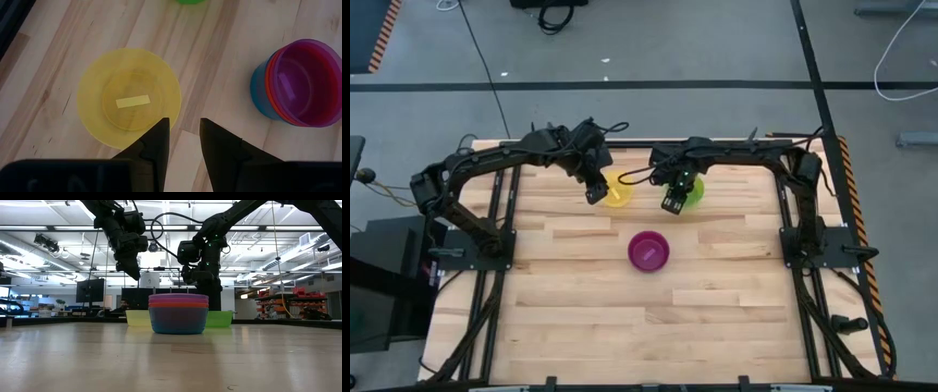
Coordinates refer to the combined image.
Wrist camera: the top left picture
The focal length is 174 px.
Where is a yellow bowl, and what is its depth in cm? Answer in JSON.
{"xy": [128, 96], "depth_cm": 23.5}
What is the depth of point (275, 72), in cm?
22.4
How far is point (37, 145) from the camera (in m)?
0.208
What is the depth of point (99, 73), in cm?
21.6
